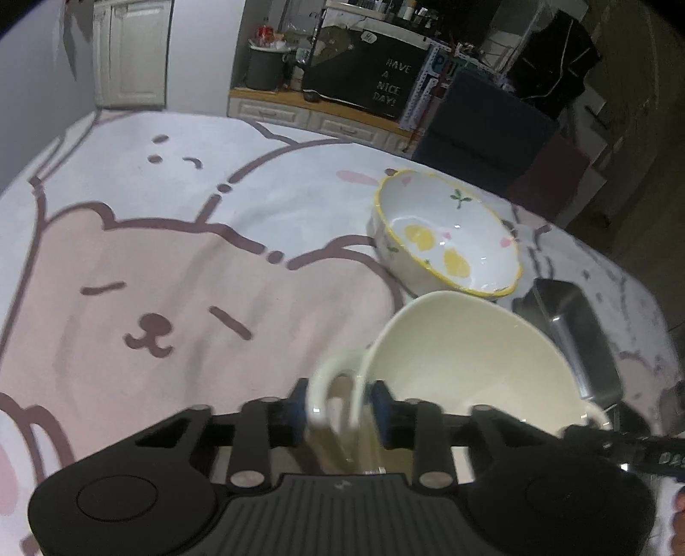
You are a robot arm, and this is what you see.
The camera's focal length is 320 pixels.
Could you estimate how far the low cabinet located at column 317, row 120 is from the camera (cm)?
165.8
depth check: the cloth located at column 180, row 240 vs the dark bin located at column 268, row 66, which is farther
dark bin
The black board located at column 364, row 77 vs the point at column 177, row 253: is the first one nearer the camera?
nope
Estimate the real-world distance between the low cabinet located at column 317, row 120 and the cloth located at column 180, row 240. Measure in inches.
71.0
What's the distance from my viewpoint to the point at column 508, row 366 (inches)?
8.2
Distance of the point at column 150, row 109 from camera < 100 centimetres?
nope
